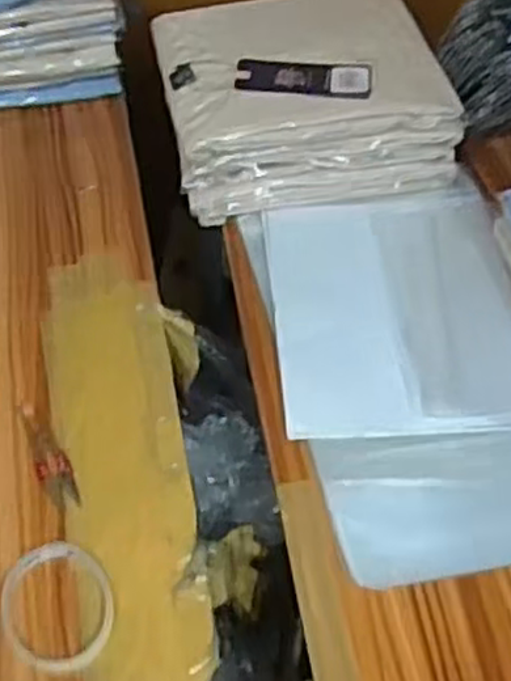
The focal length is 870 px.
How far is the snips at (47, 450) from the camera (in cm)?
69.5
